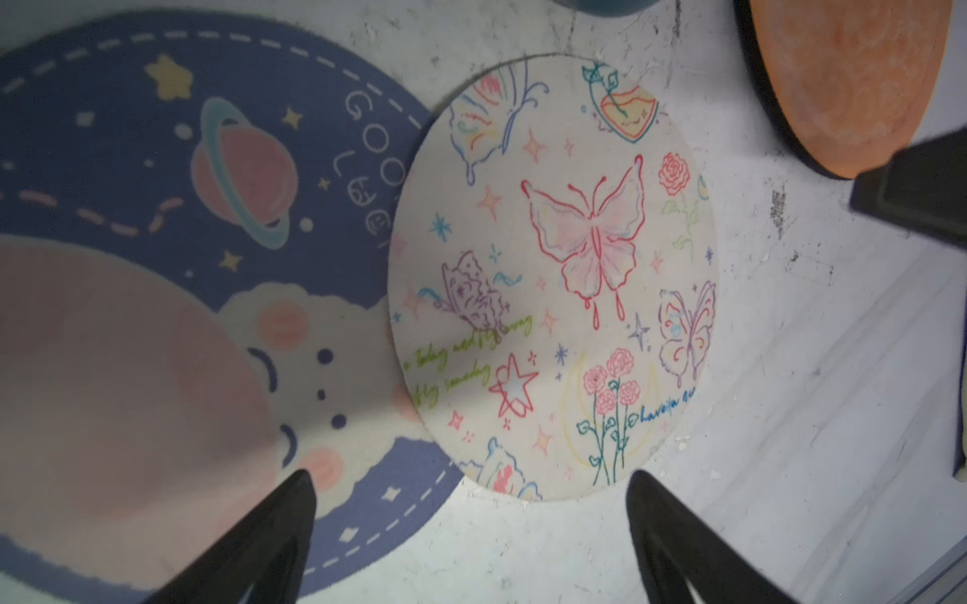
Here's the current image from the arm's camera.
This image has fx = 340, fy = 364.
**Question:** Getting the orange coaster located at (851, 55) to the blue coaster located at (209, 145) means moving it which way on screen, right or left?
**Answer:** left

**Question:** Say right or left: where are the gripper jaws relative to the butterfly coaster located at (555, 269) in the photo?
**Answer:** left

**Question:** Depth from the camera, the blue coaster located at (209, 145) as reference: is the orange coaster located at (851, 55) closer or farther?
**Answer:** farther

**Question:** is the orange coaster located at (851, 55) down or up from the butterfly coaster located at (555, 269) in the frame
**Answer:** up

